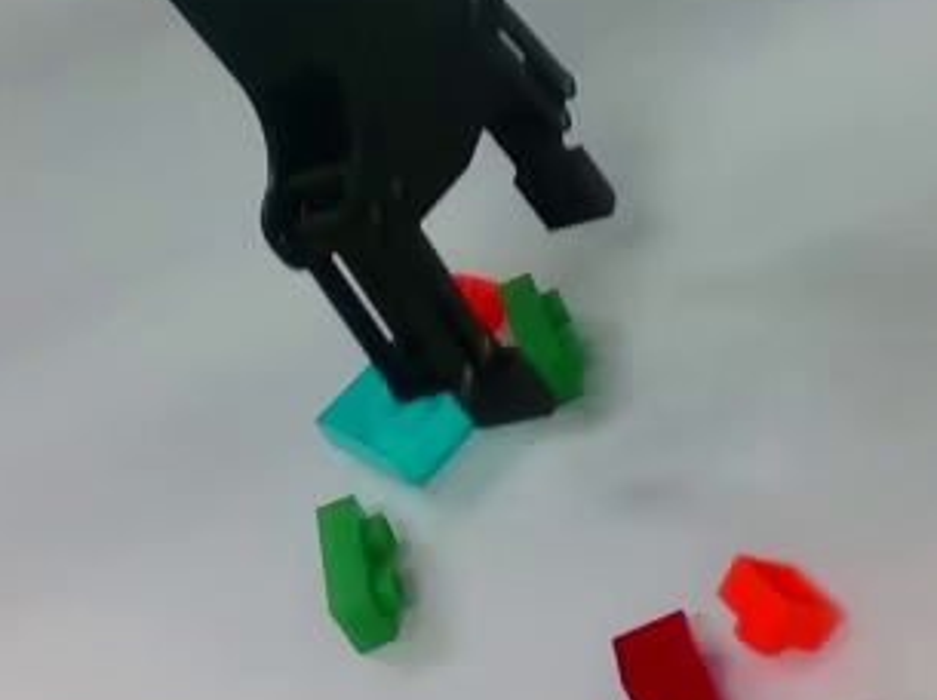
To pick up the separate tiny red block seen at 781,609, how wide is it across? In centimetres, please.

Maybe 2cm.

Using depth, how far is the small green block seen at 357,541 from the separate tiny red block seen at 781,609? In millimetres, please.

Straight line: 98mm.

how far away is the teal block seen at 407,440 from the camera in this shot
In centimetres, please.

Its depth is about 42cm.

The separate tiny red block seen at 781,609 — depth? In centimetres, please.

About 34cm.

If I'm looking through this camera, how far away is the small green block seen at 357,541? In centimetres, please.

I'd estimate 40cm.

